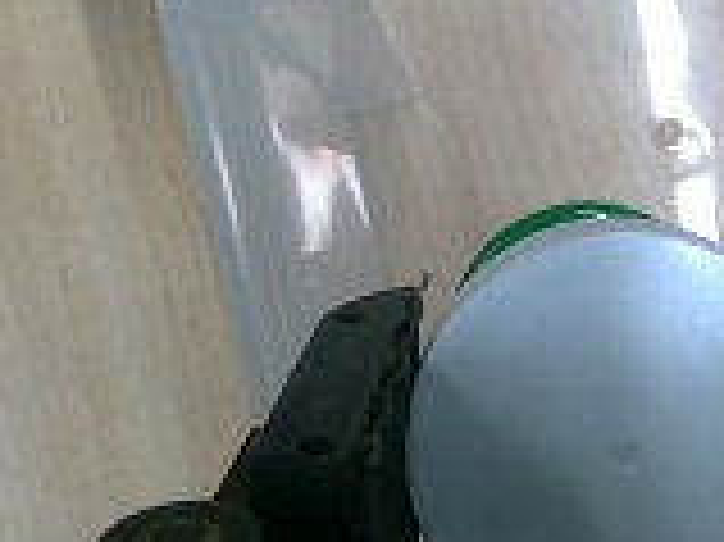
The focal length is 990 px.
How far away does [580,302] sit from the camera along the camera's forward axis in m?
0.084

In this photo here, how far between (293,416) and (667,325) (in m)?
0.032

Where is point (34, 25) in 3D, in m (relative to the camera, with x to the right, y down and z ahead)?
(-0.071, -0.054, 0.235)

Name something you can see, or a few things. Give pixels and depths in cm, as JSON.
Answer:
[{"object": "can", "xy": [621, 453], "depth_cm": 8.4}]

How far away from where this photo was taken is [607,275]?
0.084m

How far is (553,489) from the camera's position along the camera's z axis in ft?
0.280

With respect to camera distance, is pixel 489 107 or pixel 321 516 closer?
pixel 321 516

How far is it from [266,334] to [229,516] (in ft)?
0.510

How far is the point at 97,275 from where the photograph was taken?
234mm

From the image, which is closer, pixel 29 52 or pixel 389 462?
pixel 389 462

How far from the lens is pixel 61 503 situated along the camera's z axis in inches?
9.29

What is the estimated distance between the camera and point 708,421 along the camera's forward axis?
8.3cm

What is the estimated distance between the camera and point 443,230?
0.221 meters

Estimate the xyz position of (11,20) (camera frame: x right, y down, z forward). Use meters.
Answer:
(-0.076, -0.055, 0.236)

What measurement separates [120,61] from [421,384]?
0.165 meters

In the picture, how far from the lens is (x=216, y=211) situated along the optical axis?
0.229 metres

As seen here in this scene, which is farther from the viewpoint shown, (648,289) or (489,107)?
(489,107)

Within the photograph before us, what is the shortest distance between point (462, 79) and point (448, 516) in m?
0.148
